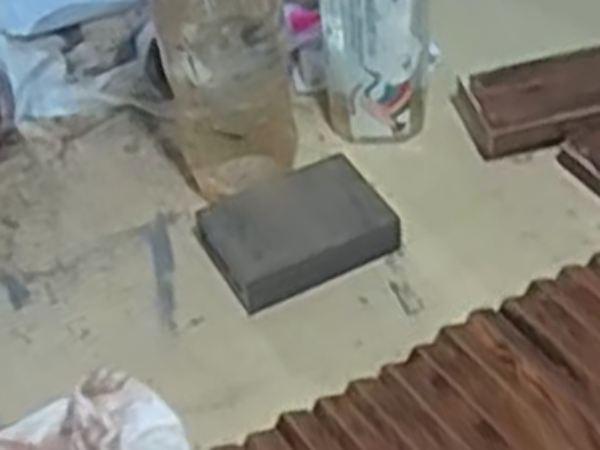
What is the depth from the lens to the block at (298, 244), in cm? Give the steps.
Opposite edges: (215, 267), (380, 194)
Actual size across the line of sight ≈ 10.4 cm
Size in the image = √((380 − 215)² + (267 − 194)²) = 180 px
Focal length ≈ 1230 px
Distance = focal length × actual size / size in the image = 1230 × 10.4 / 180 = 71.1 cm
